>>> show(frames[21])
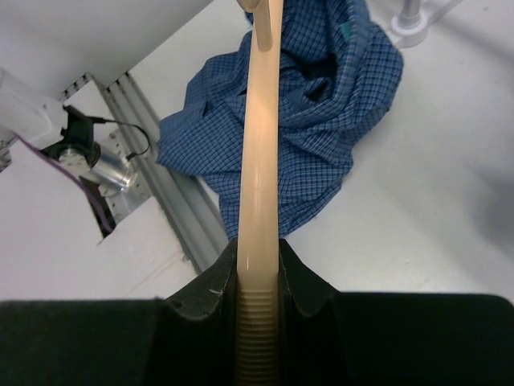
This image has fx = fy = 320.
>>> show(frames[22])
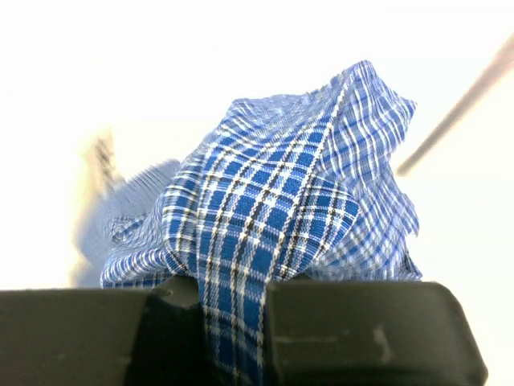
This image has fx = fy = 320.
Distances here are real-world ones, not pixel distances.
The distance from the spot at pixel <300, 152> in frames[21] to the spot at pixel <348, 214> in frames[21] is 4.5 in.
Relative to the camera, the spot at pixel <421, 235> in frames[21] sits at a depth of 16.4 in.
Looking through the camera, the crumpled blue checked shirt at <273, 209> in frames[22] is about 2.9 in away.
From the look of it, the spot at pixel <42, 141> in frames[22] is 20.8 in from the camera.
